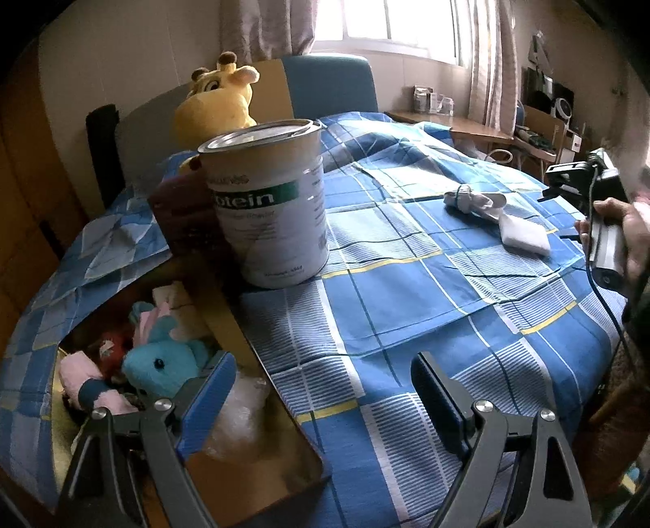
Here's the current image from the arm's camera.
### What's the distance to the turquoise plush toy at (162, 361) from the camera position?
A. 0.16 m B. 0.66 m C. 0.32 m D. 0.08 m
A.

### Does the brown cardboard box at (280, 410) appear closer to the camera than the point at (234, 91) in this picture?
A. No B. Yes
B.

### Please report the distance between the lens and the point at (476, 381).
A. 0.27 m B. 0.42 m C. 0.18 m
C.

### How far does the camera sit from the point at (133, 197)?
A. 0.60 m B. 1.12 m C. 0.32 m D. 2.11 m
A.

### i need the depth for the point at (380, 370)
A. 0.20 m B. 0.30 m C. 0.14 m D. 0.45 m
A.

